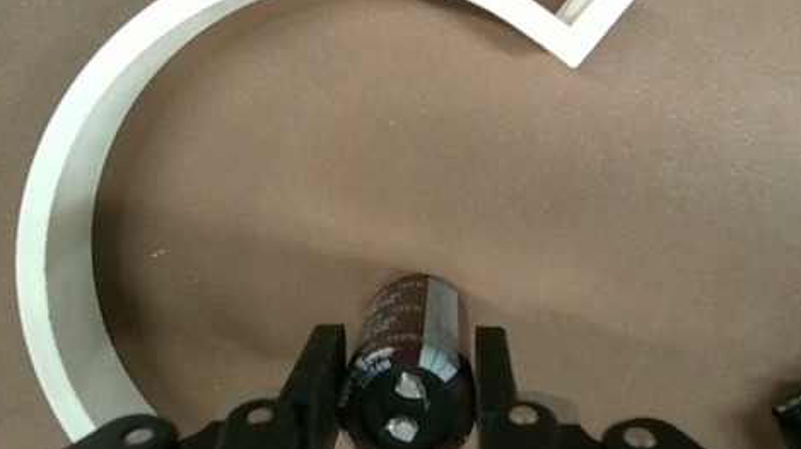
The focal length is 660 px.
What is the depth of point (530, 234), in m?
0.183
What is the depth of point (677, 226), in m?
0.186
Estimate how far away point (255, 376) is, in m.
0.182
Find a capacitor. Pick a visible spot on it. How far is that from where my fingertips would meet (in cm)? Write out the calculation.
Where the fingertips would meet: at (407, 389), depth ≈ 16.4 cm
Capacitor: at (407, 391), depth ≈ 13.2 cm
Forward = object depth - fingertip depth = 13.2 - 16.4 = -3.2 cm
Right of the fingertips ≈ 0.2 cm
Down from the fingertips ≈ -1.2 cm
Distance = √(forward² + right² + down²) = √((-3.2)² + 0.2² + (-1.2)²) = 3.4 cm
